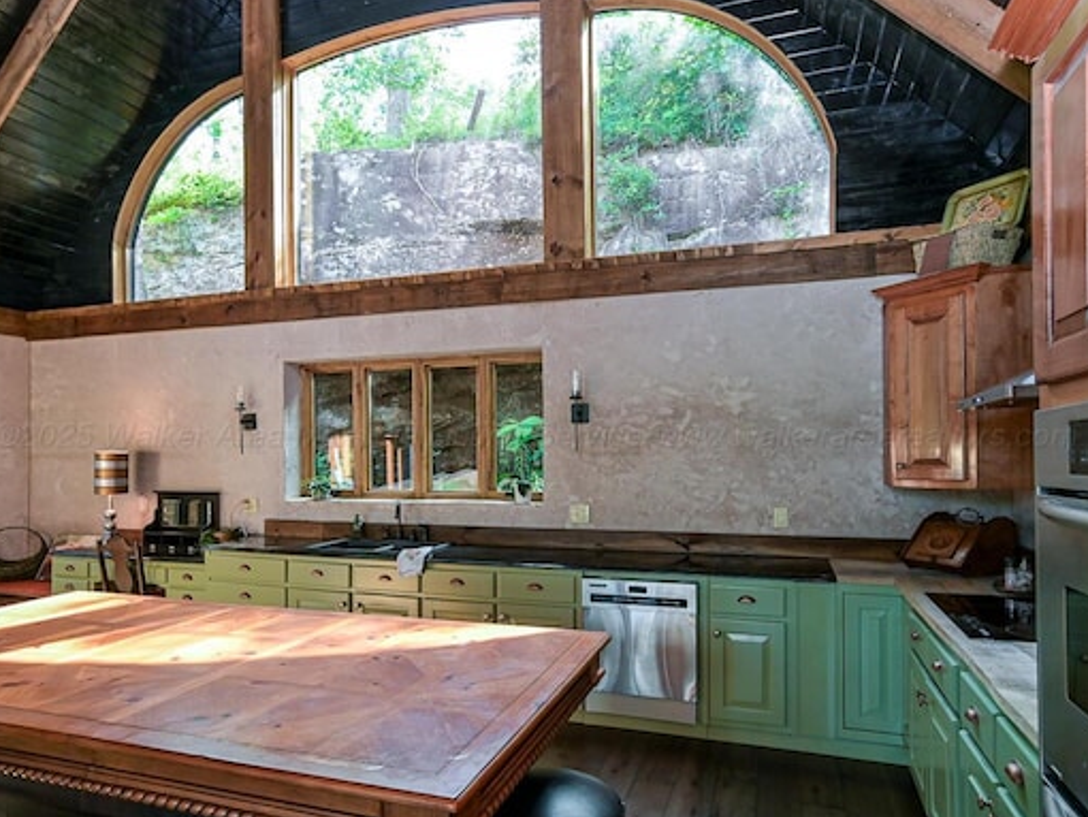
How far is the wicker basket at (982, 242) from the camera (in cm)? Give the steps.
Edge pixels: (951, 245), (1022, 243)
Real size ≈ 30.7 cm
Size in pixels = sqrt((1022 - 951)^2 + (245 - 243)^2) = 71 px
Focal length ≈ 670 px
Depth = focal length * real size / size in pixels = 670 * 30.7 / 71 = 289.7 cm
